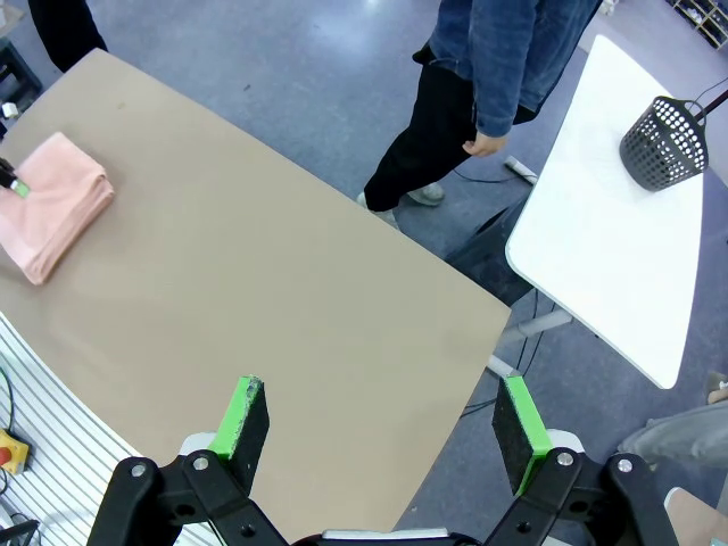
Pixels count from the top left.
Relative to the camera, the towel at [51, 199] sits at a depth of 59.9 cm.
Comparing pixel [229, 48] and pixel [92, 374], the more distant object is pixel [229, 48].
The vector from pixel [644, 59] to the towel at [51, 199] has a length of 342.4 cm.
Pixel [92, 374] and pixel [655, 334] sit about 124.3 cm from each other.
Pixel [655, 334] appears at a camera distance of 86.0 cm.
From the viewpoint of this photo, pixel [302, 200] is 76.2 cm away.
